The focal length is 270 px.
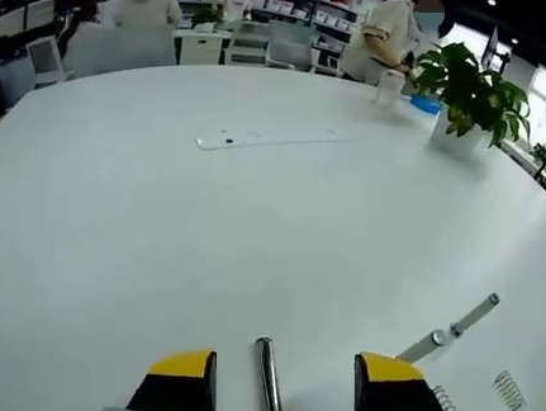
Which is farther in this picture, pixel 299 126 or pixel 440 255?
pixel 299 126

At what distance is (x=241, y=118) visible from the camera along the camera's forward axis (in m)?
0.467

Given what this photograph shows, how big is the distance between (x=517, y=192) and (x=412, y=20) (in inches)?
41.72

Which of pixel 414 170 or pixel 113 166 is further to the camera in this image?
pixel 414 170

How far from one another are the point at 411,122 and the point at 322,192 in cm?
68.7

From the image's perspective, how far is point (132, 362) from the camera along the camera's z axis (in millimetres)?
135

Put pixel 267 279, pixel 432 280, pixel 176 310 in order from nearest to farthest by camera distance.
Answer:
pixel 176 310
pixel 267 279
pixel 432 280

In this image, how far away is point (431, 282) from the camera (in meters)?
0.242

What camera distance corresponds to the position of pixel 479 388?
145 millimetres

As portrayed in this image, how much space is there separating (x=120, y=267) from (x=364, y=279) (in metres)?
0.214

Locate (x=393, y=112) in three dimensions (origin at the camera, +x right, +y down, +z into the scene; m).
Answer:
(0.418, -0.341, 0.844)

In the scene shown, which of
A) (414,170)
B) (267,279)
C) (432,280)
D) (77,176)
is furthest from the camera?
(414,170)

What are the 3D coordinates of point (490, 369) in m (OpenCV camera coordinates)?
(0.215, 0.157, 0.160)

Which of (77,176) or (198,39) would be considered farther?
(198,39)

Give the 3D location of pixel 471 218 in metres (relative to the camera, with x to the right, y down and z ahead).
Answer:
(0.350, 0.015, 0.379)

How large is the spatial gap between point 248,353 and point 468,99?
73.9cm

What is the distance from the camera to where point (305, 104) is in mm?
626

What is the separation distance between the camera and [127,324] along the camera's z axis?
15.5 cm

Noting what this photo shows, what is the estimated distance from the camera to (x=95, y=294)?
0.165 metres

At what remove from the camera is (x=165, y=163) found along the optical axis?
315mm

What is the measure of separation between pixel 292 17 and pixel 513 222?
5.337m

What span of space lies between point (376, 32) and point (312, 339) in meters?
1.476

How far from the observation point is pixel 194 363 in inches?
3.51
